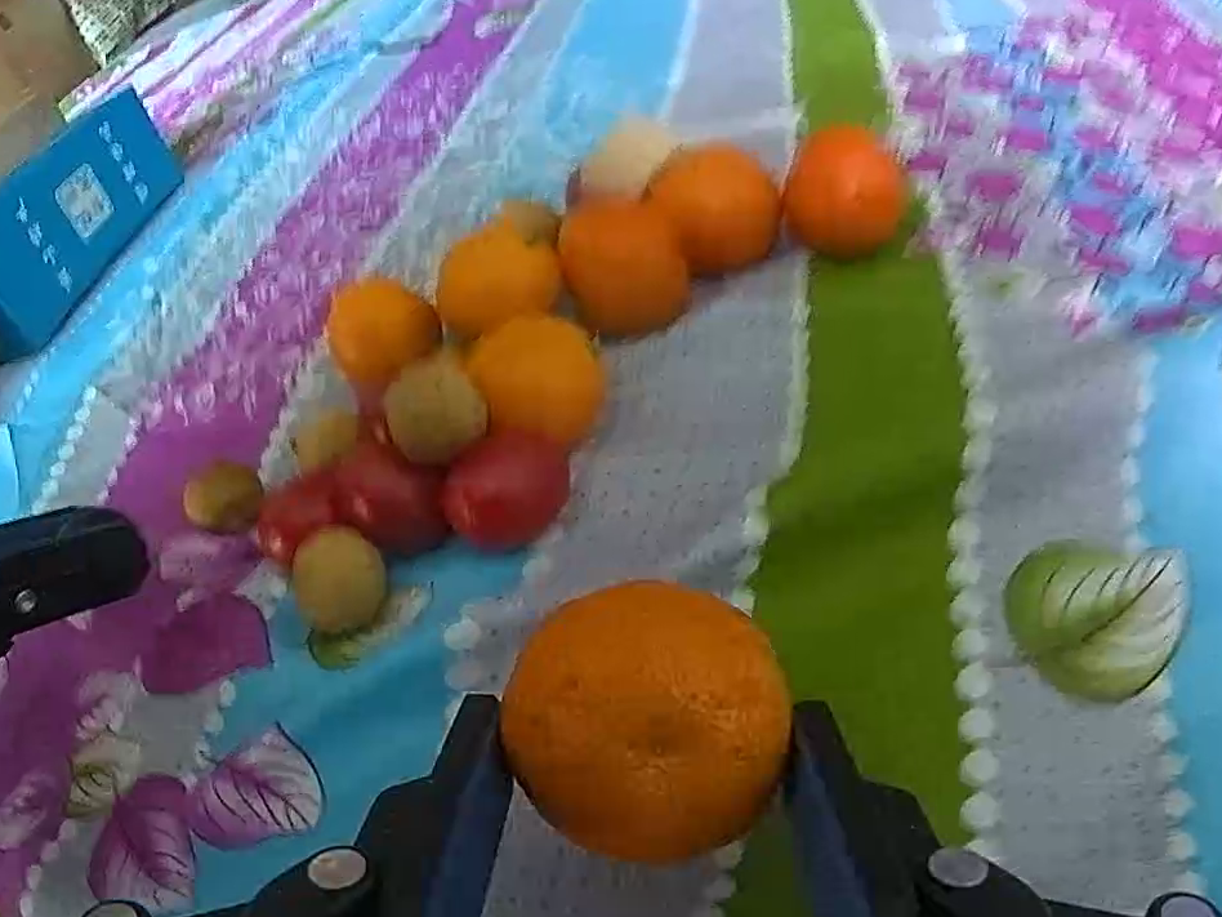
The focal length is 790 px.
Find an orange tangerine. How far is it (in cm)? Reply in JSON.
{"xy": [646, 721], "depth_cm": 10.1}
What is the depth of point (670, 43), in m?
0.382
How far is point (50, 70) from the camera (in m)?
1.210
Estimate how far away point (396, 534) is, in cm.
18.9
